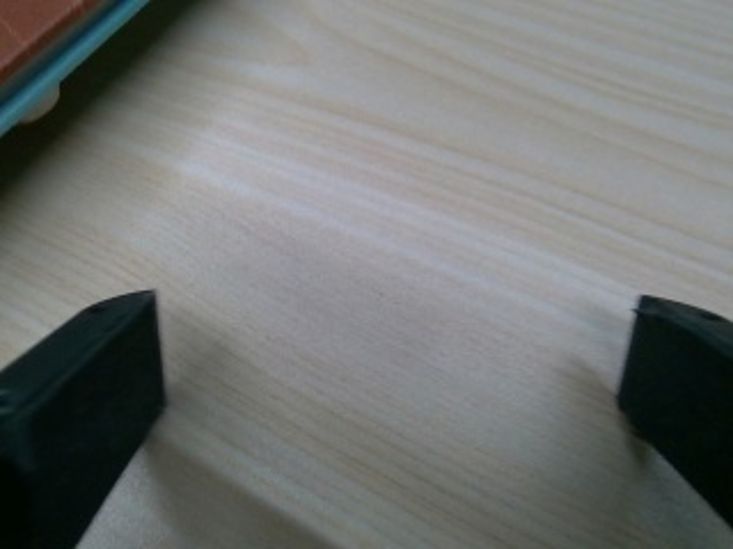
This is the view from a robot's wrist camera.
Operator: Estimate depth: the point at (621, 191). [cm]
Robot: 12.6 cm.
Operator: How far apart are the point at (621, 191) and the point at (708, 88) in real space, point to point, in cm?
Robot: 5.1 cm.
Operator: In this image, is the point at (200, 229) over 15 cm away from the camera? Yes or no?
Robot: No.
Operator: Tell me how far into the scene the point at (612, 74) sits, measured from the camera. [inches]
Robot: 5.8 in.
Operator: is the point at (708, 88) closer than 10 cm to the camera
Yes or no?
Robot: No.
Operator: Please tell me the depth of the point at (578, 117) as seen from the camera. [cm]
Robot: 13.8 cm.
